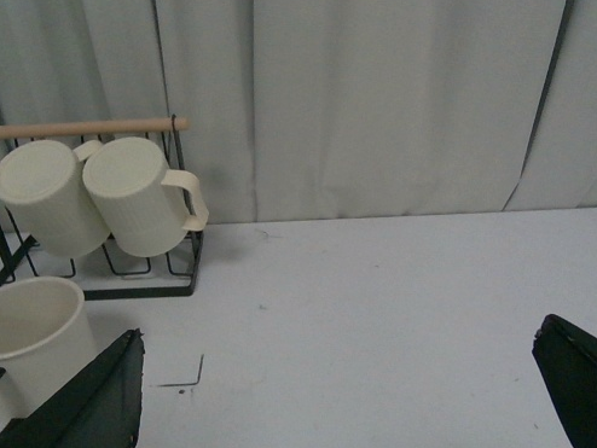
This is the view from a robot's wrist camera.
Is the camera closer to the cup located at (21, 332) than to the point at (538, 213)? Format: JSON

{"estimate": true}

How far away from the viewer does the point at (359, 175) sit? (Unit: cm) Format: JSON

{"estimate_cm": 61.9}

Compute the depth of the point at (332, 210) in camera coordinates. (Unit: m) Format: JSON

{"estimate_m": 0.657}

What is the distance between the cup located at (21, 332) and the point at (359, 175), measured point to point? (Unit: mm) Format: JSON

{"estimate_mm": 414}

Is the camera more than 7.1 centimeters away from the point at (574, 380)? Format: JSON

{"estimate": true}

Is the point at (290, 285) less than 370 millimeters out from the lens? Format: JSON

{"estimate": false}

